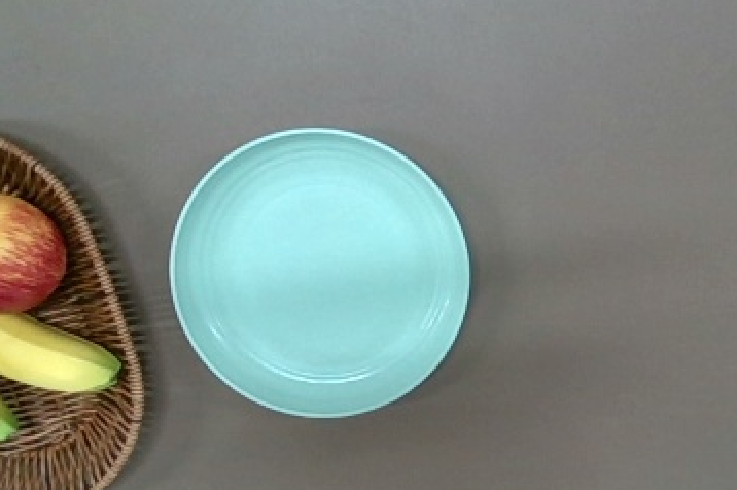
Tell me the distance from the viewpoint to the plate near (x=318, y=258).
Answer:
Estimated at 0.548 m.
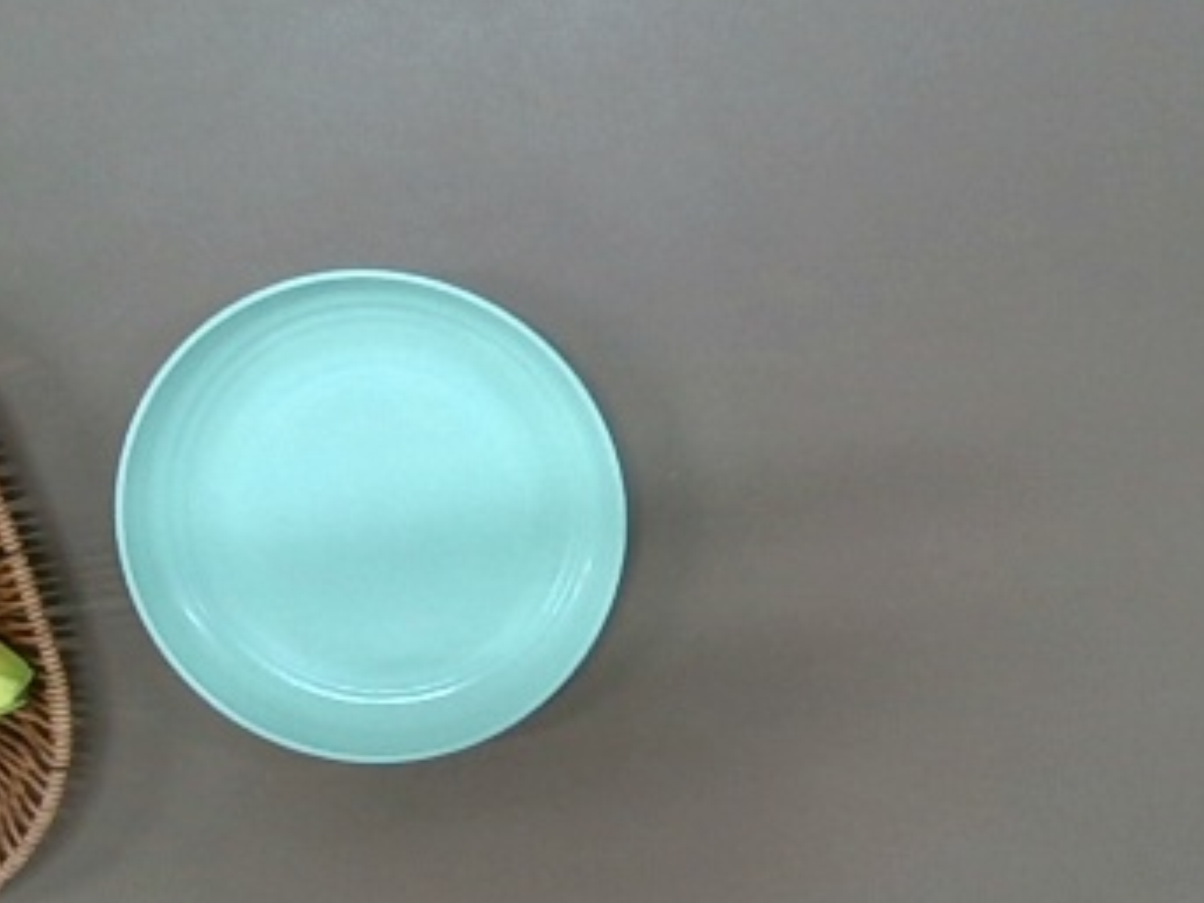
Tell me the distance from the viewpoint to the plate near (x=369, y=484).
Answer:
Estimated at 0.547 m.
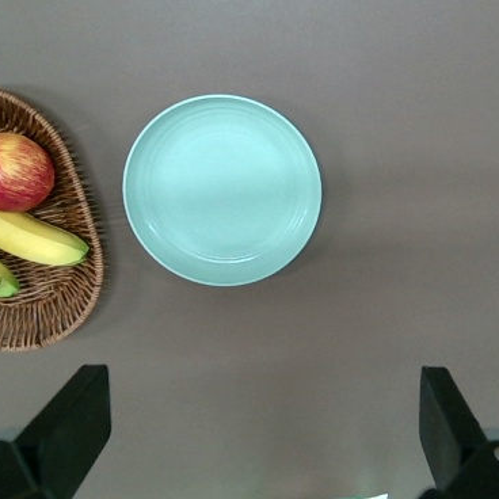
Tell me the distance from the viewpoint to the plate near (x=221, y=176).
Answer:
Estimated at 0.544 m.
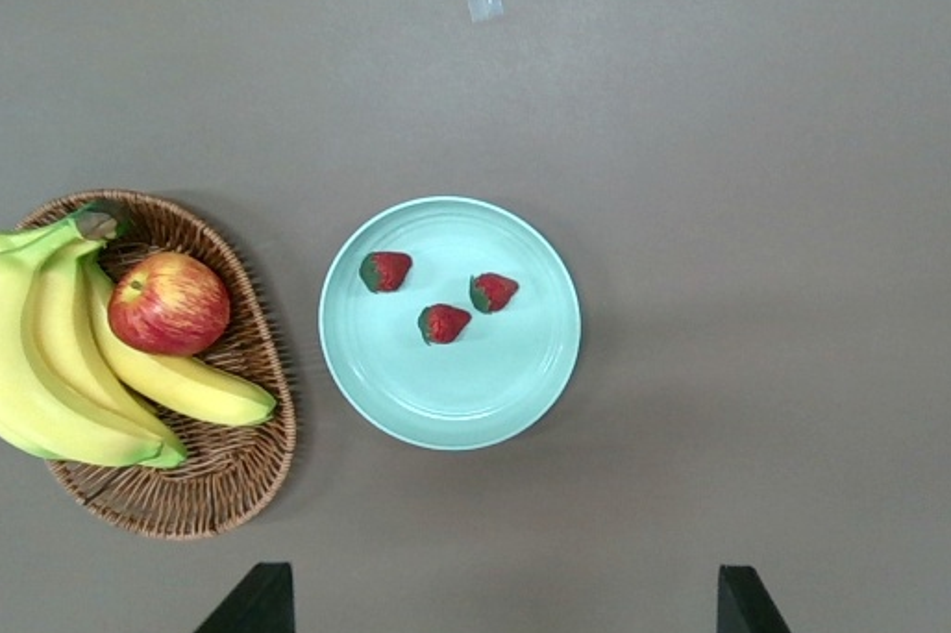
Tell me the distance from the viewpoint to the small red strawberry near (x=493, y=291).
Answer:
Estimated at 0.546 m.
